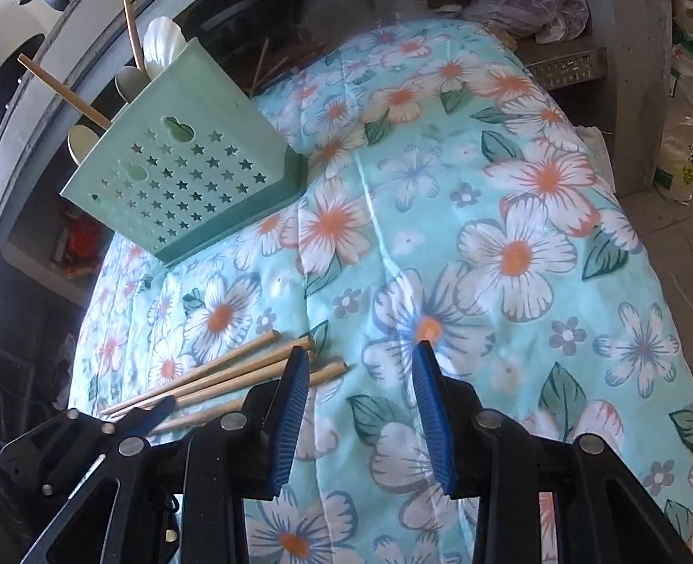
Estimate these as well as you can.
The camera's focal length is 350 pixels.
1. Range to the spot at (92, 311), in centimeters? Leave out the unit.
37
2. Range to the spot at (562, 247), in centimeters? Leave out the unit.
15
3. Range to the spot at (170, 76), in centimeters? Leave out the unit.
17
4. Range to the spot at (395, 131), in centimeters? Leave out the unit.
23
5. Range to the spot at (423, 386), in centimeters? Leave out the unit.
10
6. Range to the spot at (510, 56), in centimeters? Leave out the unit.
25
